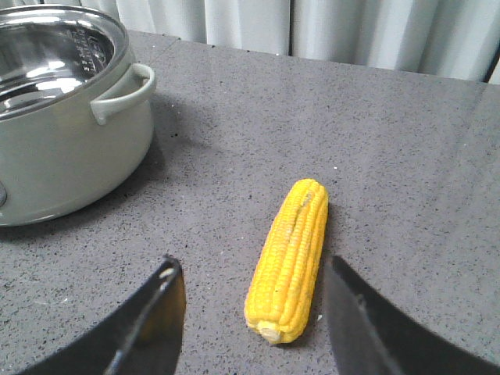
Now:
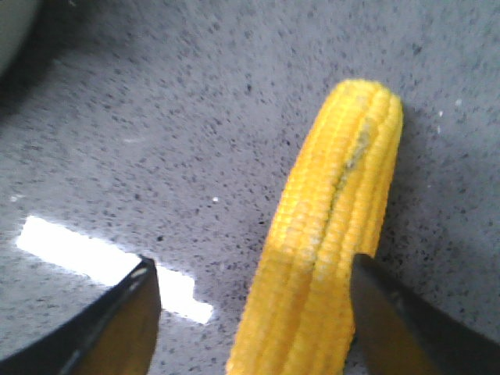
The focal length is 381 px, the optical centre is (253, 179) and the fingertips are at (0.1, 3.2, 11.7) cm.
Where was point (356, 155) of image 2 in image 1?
[305, 201]
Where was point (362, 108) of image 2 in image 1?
[307, 186]
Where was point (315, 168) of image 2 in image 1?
[287, 208]
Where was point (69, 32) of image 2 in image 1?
[153, 173]
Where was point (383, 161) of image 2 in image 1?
[318, 206]
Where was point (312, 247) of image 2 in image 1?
[287, 237]
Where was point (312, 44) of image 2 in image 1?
[282, 179]
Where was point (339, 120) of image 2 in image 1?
[296, 191]
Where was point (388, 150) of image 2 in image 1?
[321, 204]
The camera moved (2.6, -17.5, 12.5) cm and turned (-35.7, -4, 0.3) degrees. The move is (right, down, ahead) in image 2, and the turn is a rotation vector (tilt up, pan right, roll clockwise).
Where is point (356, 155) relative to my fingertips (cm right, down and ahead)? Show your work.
In image 1: (305, 201)
Lens distortion: small
Without the rotation = (305, 201) rotated by (35.7, 4, -0.3) degrees = (345, -65)
Shift in y = -65 - 155 = -220 px
Pixels from centre = -65 - 179 = -244 px
Depth = (focal length * move down - pixels from centre * move ahead) / shift = (381 * (-17.5) - (-244) * 12.5) / (-220) = (-6667.5 - (-3050)) / (-220) = -3617.5 / (-220) = 16.4 cm
Right of the camera = (x - centre x) * depth / focal length = (356 - 253) * 16.4 / 381 = 4.4 cm
Down from the camera = (y - centre y) * depth / focal length = (155 - 179) * 16.4 / 381 = -1.0 cm
Offset = (right, down, depth) - fingertips = (4.4, -1.0, 16.4) - (0.1, 3.2, 11.7) = (4.3, -4.2, 4.7) cm
Between the fingers? no
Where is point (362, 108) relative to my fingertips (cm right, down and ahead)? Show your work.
In image 1: (307, 186)
Lens distortion: small
Without the rotation = (307, 186) rotated by (35.7, 4, -0.3) degrees = (350, -87)
Shift in y = -87 - 108 = -195 px
Pixels from centre = -87 - 179 = -266 px
Depth = (focal length * move down - pixels from centre * move ahead) / shift = (381 * (-17.5) - (-266) * 12.5) / (-195) = (-6667.5 - (-3325)) / (-195) = -3342.5 / (-195) = 17.1 cm
Right of the camera = (x - centre x) * depth / focal length = (362 - 253) * 17.1 / 381 = 4.9 cm
Down from the camera = (y - centre y) * depth / focal length = (108 - 179) * 17.1 / 381 = -3.2 cm
Offset = (right, down, depth) - fingertips = (4.9, -3.2, 17.1) - (0.1, 3.2, 11.7) = (4.8, -6.4, 5.4) cm
Between the fingers? no
